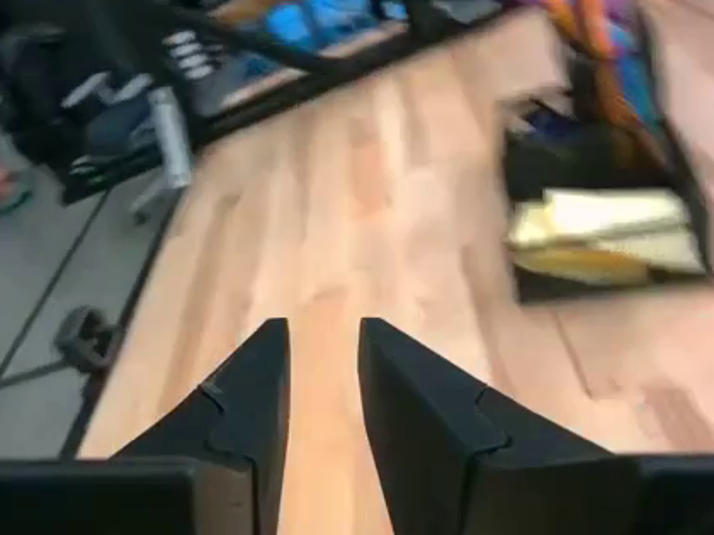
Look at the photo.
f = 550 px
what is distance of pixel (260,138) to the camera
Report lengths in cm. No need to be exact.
roughly 75cm

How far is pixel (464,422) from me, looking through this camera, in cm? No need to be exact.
roughly 7cm

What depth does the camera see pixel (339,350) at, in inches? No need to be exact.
roughly 16in

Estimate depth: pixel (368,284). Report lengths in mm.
roughly 438mm

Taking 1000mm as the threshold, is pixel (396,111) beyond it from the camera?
no

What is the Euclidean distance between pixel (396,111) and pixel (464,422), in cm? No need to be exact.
roughly 61cm

